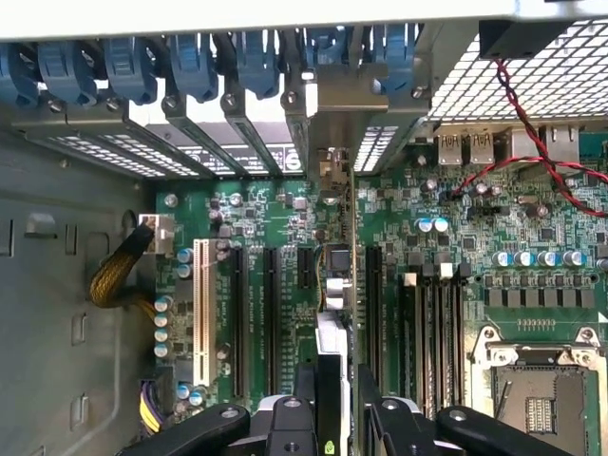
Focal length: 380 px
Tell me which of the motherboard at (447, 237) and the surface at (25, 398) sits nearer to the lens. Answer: the surface at (25, 398)
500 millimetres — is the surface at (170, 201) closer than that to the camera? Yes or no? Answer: yes
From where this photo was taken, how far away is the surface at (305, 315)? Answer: about 230 millimetres
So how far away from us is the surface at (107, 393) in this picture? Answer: about 197 millimetres
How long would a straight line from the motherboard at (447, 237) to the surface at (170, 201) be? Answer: about 173 millimetres
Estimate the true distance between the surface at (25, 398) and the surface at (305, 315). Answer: about 140 millimetres
